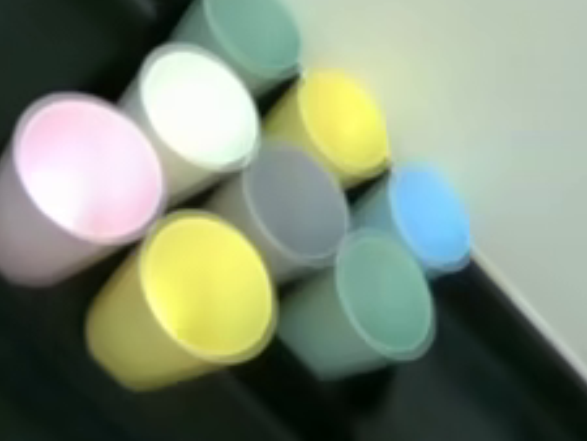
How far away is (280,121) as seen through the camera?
0.531 m

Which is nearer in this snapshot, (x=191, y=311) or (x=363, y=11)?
(x=191, y=311)

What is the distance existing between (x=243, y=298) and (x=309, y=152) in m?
0.109

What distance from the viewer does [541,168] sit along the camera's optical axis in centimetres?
56.8

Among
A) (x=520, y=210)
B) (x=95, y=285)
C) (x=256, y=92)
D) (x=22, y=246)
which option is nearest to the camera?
(x=22, y=246)

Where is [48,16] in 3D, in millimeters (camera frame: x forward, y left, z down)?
(537, 155, -130)

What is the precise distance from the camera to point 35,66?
0.514 metres

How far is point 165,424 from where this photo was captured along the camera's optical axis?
0.449 meters

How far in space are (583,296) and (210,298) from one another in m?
0.315

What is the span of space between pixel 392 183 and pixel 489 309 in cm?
15.2

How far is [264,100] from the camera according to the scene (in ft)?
1.789

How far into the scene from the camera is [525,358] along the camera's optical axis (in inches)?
25.55

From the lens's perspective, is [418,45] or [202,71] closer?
[202,71]

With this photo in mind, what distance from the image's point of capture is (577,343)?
0.637 metres

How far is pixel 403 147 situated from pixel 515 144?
0.080 meters

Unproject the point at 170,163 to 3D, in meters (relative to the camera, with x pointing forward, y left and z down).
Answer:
(0.443, 0.063, -0.030)

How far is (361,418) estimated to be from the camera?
0.553 m

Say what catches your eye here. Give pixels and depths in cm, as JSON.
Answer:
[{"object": "yellow cup", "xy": [181, 298], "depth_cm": 41.4}, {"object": "pink cup", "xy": [74, 183], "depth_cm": 41.8}]
